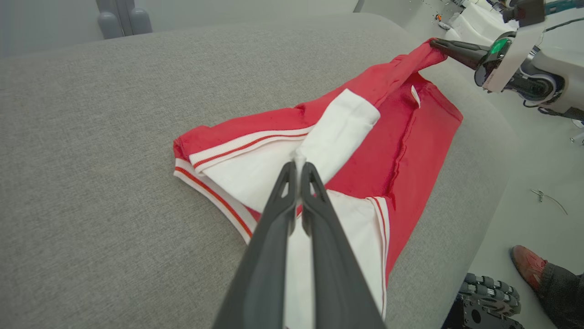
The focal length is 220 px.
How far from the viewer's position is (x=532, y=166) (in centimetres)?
104.3

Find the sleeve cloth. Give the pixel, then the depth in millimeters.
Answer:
[337, 133], 154 millimeters

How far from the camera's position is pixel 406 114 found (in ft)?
1.102

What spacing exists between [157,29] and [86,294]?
2.078ft

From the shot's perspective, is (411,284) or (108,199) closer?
(108,199)

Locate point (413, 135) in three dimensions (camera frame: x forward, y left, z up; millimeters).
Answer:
(309, -170, 31)

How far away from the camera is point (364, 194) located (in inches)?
9.29

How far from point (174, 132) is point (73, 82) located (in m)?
0.118

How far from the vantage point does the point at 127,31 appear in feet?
1.698

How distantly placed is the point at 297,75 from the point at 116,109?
8.43 inches

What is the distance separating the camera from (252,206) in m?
0.151

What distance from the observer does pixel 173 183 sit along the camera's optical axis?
18.6 cm

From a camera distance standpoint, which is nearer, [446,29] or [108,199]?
[108,199]

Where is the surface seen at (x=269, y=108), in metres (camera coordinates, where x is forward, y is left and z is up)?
(0.260, 0.026, 0.057)

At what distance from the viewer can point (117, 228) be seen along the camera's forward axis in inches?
6.23

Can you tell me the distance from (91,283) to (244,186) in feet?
0.386

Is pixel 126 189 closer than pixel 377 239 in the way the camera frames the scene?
Yes

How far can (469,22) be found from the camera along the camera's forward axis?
5.131 ft
